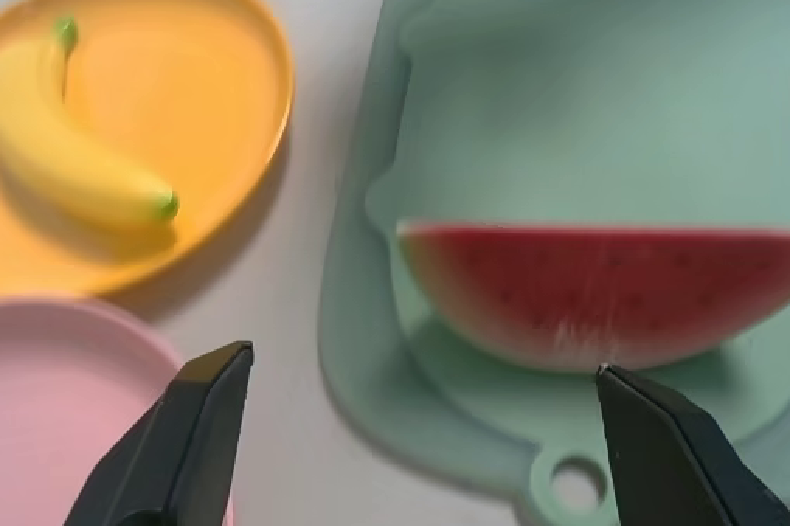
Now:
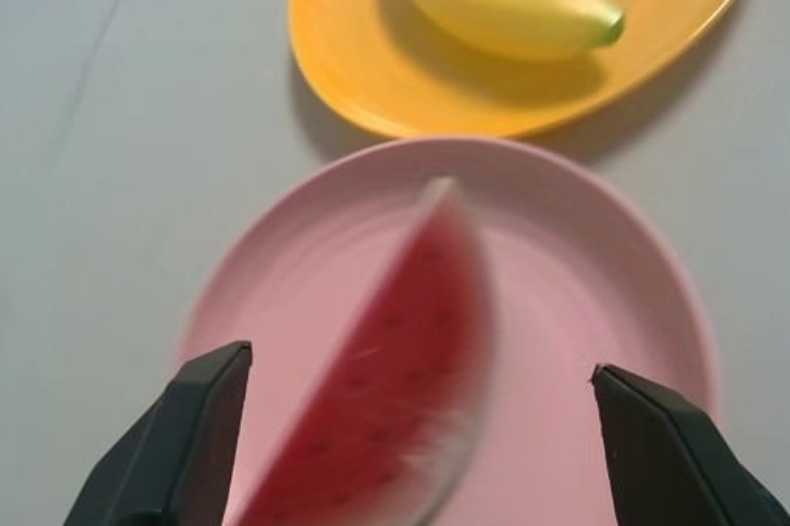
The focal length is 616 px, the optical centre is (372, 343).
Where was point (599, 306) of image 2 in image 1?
hidden
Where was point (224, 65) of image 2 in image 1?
out of view
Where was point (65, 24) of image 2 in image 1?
out of view
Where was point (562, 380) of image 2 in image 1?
hidden
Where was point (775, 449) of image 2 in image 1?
out of view
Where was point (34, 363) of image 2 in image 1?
out of view
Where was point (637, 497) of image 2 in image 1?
on the gripper
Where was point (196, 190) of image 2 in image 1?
out of view
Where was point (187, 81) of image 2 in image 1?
out of view
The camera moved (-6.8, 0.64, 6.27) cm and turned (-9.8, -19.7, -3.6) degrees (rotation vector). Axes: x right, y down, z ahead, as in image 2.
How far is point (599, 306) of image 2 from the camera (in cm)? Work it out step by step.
Same point in image 1: hidden, so can't triangulate
Depth ≈ 20.2 cm
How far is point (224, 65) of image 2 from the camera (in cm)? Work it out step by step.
Same point in image 1: out of view, so can't triangulate
Depth ≈ 31.5 cm
